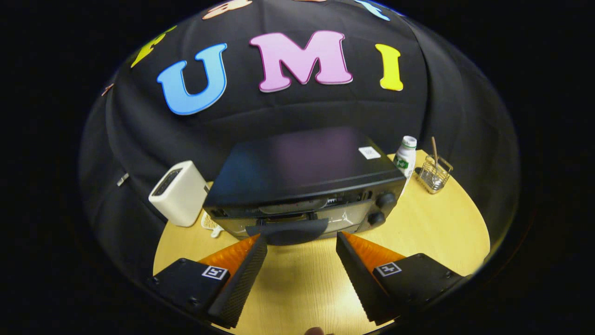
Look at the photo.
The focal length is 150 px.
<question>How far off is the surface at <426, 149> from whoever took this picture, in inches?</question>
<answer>29.6</answer>
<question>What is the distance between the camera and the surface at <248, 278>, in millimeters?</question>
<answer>78</answer>
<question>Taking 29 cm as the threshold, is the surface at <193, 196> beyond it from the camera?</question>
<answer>yes</answer>
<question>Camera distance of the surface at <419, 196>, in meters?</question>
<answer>0.348</answer>
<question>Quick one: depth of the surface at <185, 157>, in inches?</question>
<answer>23.8</answer>
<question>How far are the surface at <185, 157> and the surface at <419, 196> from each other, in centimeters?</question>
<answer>98.3</answer>
